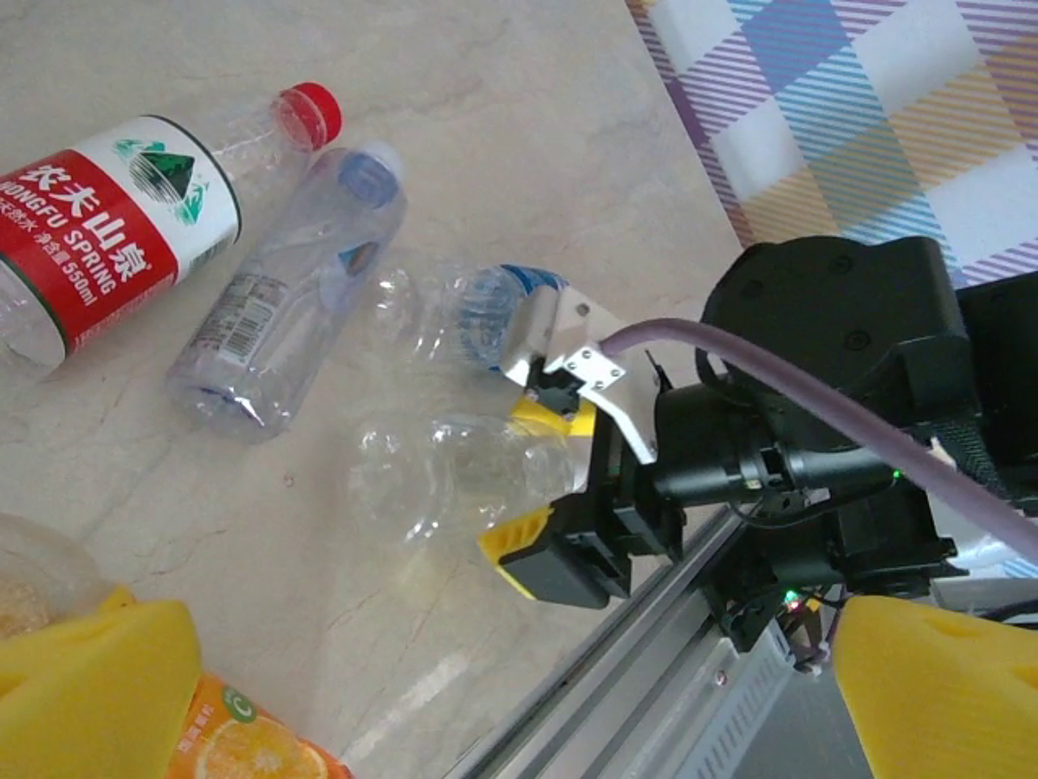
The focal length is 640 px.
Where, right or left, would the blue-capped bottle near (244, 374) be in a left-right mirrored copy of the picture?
right

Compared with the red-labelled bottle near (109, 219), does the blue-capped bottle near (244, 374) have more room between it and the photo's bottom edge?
no

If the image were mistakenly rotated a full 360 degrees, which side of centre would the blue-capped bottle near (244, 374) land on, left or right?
left

